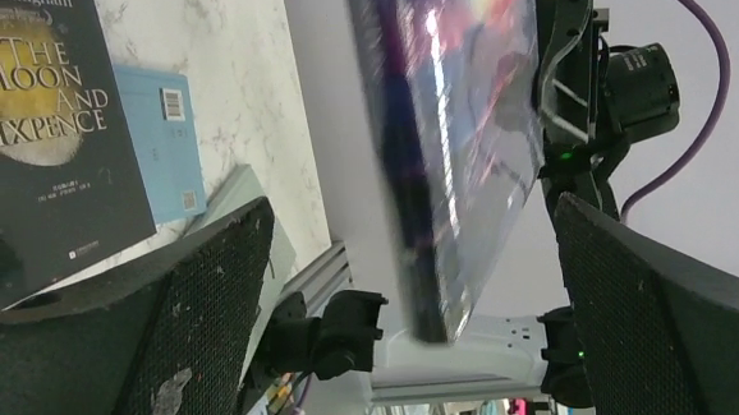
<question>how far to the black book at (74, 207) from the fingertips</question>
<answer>319mm</answer>
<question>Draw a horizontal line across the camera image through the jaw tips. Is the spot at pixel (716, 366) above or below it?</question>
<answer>below</answer>
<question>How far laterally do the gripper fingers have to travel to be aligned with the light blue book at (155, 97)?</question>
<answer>left by 252mm</answer>
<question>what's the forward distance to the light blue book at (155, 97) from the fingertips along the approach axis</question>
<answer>259mm</answer>
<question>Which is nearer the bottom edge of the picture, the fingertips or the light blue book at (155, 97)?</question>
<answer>the fingertips</answer>
